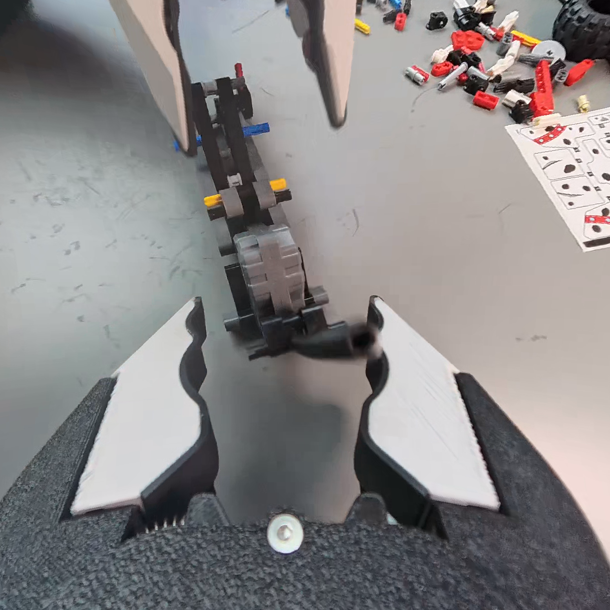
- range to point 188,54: 25.5 centimeters.
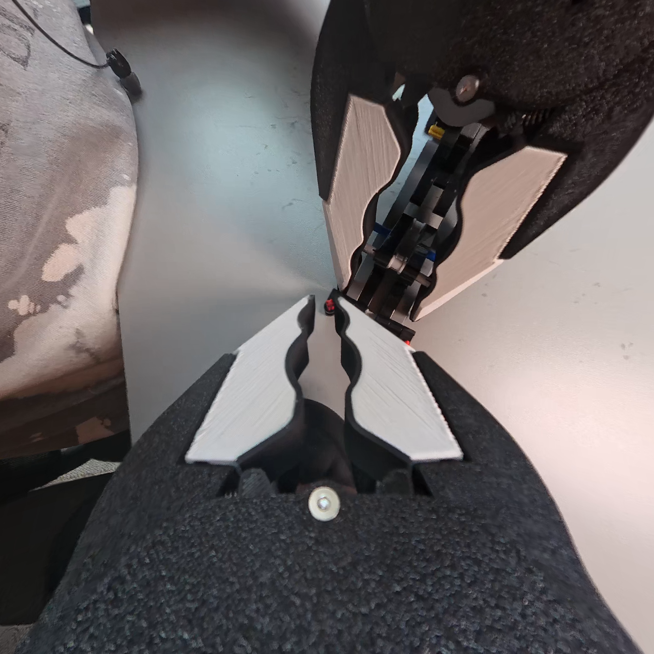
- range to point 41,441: 22.2 centimeters.
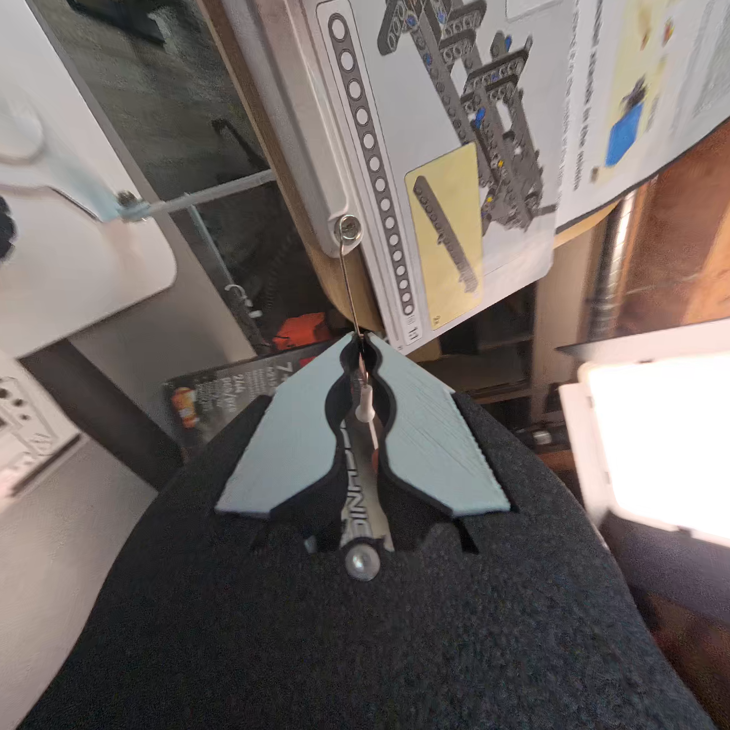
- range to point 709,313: 255.4 centimeters.
